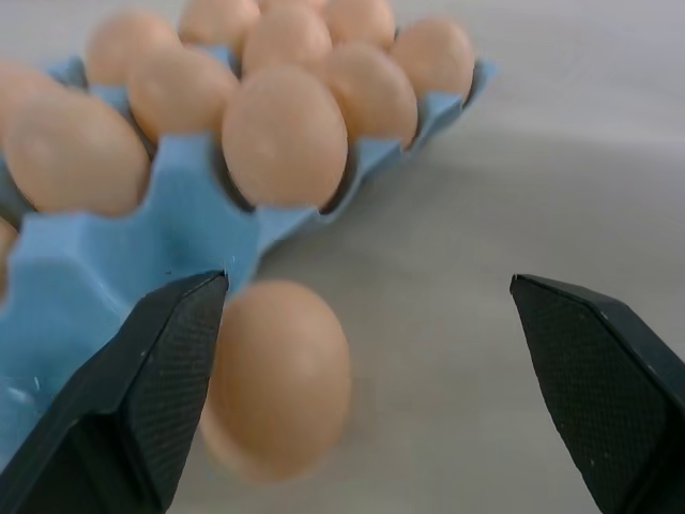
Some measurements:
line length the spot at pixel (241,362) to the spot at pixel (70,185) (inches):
4
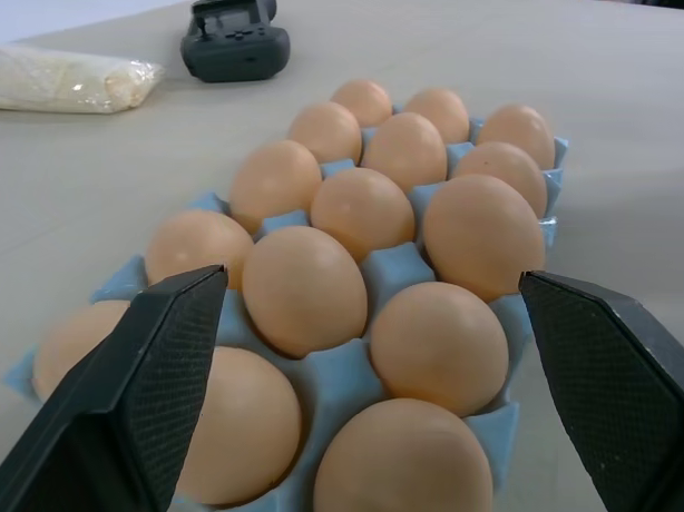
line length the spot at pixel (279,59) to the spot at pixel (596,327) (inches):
16
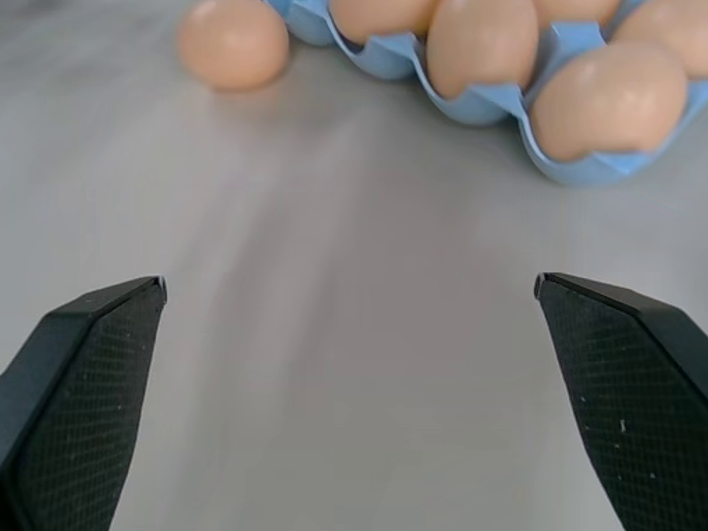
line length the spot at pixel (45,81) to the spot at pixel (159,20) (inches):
3
